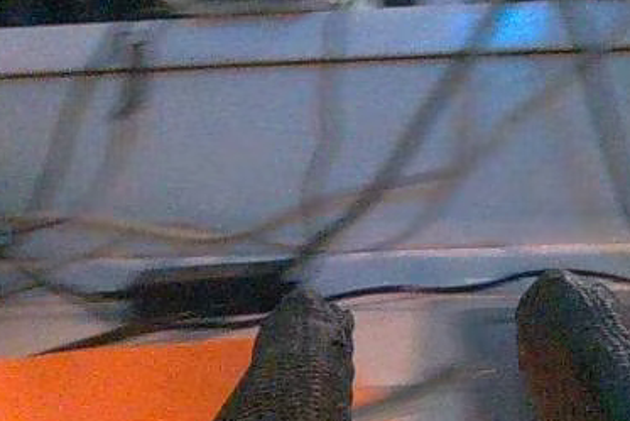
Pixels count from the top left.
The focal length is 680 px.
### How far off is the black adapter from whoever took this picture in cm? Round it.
about 52 centimeters

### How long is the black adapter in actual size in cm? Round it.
about 13 centimeters

